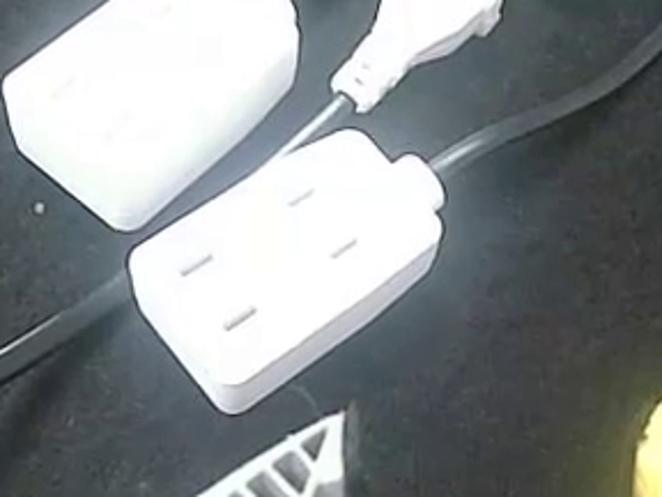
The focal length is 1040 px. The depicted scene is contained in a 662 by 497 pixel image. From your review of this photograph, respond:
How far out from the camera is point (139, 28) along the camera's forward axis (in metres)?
0.195

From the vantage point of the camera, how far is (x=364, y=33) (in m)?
0.222

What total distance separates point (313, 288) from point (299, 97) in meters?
0.052

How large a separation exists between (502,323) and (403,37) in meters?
0.061

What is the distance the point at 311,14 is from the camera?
222mm

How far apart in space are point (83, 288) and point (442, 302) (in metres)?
0.065

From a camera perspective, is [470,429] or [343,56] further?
[343,56]

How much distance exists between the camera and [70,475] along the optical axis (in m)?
0.177

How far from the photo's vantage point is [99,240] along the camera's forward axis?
0.196 metres

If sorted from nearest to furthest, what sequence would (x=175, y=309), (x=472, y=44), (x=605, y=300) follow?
(x=175, y=309)
(x=605, y=300)
(x=472, y=44)

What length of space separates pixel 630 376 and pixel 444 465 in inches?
1.62

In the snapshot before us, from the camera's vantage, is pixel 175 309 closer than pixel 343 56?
Yes

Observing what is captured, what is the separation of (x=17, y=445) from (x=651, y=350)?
115mm

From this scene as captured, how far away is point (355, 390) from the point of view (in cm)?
18.7

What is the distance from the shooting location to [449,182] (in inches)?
8.20

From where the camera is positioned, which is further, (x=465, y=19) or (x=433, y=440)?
(x=465, y=19)

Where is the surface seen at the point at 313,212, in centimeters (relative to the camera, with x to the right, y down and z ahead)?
(-0.3, -0.6, 18.1)

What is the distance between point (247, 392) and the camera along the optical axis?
0.175 m

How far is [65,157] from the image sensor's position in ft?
0.618

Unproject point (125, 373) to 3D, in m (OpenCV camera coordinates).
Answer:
(-0.035, 0.022, 0.185)

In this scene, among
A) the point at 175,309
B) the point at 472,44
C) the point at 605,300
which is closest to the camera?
the point at 175,309

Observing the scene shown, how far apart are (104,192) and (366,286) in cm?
4.9

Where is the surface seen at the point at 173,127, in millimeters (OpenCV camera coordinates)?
(-27, -21, 188)
